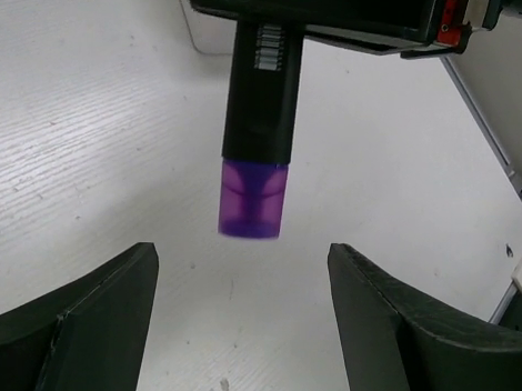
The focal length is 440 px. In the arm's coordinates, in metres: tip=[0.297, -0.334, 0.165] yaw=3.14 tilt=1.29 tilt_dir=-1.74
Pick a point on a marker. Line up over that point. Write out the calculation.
Marker: pixel (263, 89)
Going straight down, the gripper lands at: (124, 303)
Error right in the picture ≈ 0.001 m
Error up in the picture ≈ 0.058 m
Picture right, in the arm's axes = (cos(yaw), sin(yaw)) = (cos(3.14), sin(3.14)) = (-1.000, 0.002)
Picture up, in the arm's axes = (-sin(yaw), cos(yaw)) = (-0.002, -1.000)
Move = error right * picture right + error up * picture up = 0.001 * (-1.000, 0.002) + 0.058 * (-0.002, -1.000) = (-0.001, -0.058) m
Goal = tip + move = (0.297, -0.334) + (-0.001, -0.058) = (0.296, -0.392) m
Length of the move = sqrt((-0.001)^2 + (-0.058)^2) = 0.058 m
Lined up before moving (within 0.02 m)? 0.058 >= 0.02, so no
